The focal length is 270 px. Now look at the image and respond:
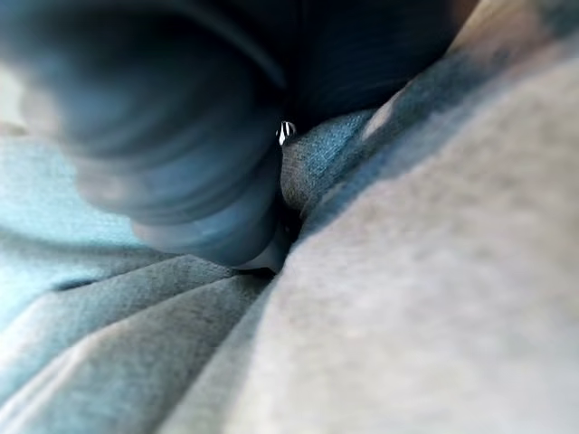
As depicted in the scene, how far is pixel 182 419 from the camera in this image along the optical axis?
0.166 ft

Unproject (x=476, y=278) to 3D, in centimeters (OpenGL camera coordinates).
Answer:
(2.5, -0.6, -3.5)

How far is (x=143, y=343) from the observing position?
0.207 feet

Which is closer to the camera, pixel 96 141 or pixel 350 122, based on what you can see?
pixel 96 141

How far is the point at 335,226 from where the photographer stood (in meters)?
0.062

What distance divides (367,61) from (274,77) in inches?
1.94

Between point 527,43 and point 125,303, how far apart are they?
0.375 ft

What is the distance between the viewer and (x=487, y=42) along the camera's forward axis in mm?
72

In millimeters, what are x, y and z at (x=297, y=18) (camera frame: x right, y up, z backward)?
(3, 50, -65)

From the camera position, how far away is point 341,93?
0.306 ft

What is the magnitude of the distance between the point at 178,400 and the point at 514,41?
0.111 meters

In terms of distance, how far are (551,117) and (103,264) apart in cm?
9.8

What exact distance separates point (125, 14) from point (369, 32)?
0.075m

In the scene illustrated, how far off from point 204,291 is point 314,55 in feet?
0.271

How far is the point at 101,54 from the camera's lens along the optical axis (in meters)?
0.034

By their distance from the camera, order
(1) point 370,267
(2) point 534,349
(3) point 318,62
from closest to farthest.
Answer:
(2) point 534,349, (1) point 370,267, (3) point 318,62

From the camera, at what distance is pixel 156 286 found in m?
0.072

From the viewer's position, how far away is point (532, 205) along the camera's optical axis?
3.5 cm

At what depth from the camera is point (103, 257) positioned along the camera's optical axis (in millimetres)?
75

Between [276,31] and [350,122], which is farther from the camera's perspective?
[350,122]

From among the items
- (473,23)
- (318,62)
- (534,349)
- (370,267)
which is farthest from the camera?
(318,62)

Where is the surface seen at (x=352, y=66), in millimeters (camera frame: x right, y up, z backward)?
(22, 52, -88)

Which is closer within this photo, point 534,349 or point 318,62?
point 534,349
